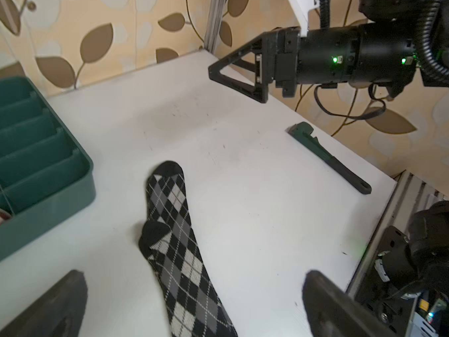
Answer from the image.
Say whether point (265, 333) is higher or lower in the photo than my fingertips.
Lower.
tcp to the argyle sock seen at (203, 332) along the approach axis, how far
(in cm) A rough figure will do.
11 cm.
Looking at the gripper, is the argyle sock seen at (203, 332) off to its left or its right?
Right.
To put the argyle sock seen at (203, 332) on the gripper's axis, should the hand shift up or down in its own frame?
Down.
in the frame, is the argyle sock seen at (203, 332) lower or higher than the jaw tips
Lower.
